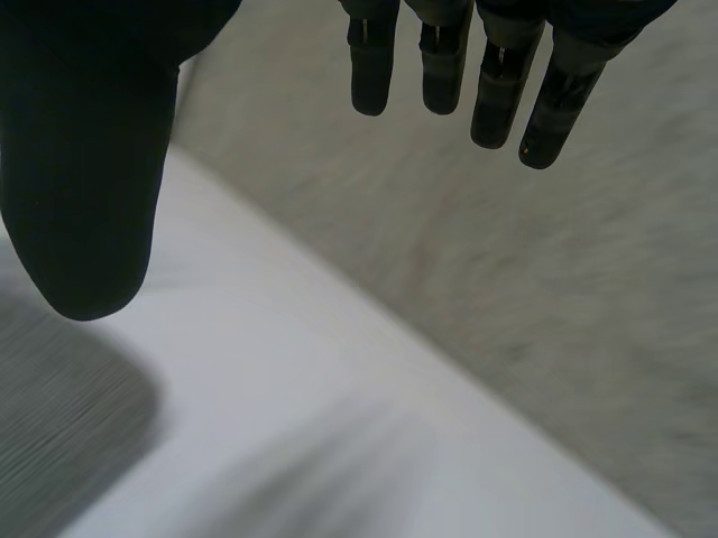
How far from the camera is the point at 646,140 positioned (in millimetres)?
507

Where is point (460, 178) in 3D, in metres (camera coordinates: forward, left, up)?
(0.619, -0.148, 0.121)

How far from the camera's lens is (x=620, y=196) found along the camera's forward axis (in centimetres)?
52.4

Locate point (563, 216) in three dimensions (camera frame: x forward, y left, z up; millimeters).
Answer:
(556, -264, 61)

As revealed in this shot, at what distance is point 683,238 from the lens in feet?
1.63

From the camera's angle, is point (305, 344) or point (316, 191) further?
point (316, 191)

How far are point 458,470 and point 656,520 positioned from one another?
0.28 metres

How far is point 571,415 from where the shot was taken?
22.30 inches

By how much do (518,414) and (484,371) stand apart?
7.0 cm

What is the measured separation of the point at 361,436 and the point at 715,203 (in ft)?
1.50

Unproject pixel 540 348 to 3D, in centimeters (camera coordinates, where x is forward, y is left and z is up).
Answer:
(58.0, -24.4, -10.9)

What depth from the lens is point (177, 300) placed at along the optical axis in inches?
19.52

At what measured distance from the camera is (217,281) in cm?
56.1

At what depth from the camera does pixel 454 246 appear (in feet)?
2.06

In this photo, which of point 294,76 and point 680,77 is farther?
point 294,76

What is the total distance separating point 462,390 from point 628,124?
382 mm

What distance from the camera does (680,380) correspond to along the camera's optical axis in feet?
1.66

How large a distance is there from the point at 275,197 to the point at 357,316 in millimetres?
287

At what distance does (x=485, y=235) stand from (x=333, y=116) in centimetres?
31.3

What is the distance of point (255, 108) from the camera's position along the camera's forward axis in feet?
2.61
